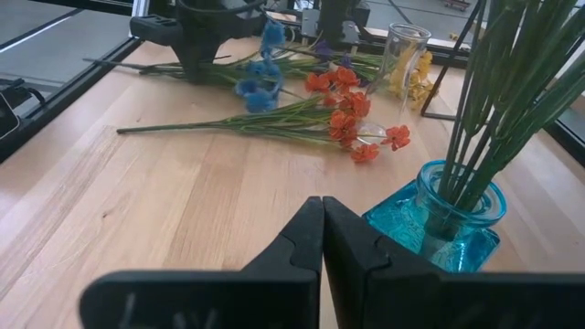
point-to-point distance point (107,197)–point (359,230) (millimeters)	269
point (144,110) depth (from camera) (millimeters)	378
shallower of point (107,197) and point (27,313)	point (27,313)
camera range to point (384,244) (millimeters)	71
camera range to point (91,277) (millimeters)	219
